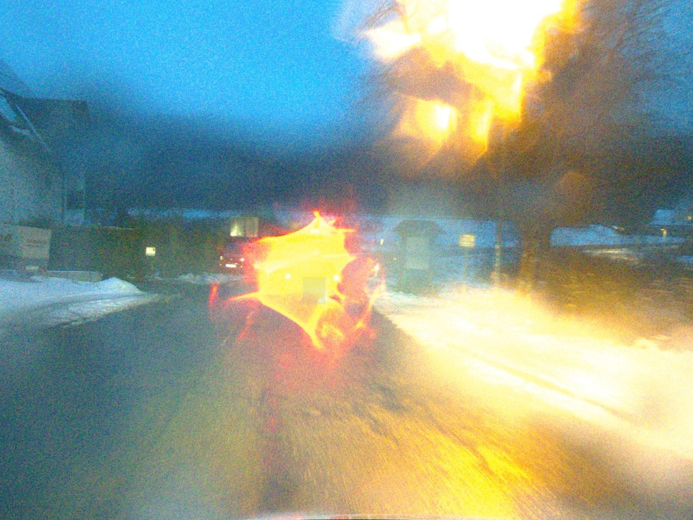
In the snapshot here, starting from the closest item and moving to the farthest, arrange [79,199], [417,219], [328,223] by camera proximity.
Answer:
[417,219]
[79,199]
[328,223]

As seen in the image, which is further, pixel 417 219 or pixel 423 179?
pixel 417 219

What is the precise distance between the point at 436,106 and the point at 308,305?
5.81 metres

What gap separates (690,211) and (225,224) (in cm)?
3269

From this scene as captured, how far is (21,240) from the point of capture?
20505 mm

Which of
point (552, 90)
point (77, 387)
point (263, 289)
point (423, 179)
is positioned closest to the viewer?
point (77, 387)

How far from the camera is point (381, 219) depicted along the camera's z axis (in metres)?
43.5

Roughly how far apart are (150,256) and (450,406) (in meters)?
22.8

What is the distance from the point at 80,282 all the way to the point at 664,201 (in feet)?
57.8

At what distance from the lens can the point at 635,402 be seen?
7.12 m

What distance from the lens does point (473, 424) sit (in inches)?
266

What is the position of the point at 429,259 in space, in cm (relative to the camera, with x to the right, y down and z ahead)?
(338, -2, 2831)

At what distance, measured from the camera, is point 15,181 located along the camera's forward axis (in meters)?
31.8

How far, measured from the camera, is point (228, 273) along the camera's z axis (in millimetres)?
38352

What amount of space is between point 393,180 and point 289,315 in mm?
4984

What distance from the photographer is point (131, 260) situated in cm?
2787

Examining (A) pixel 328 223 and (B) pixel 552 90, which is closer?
(B) pixel 552 90

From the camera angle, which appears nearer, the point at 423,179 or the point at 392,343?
the point at 392,343

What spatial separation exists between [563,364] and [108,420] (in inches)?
231

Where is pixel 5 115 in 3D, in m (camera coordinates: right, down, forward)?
(-15.16, -6.15, 31.15)

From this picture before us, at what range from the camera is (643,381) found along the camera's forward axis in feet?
27.1

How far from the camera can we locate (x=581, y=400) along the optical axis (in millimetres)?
7563

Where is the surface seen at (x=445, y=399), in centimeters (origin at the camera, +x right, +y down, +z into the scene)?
(111, 149, 782)
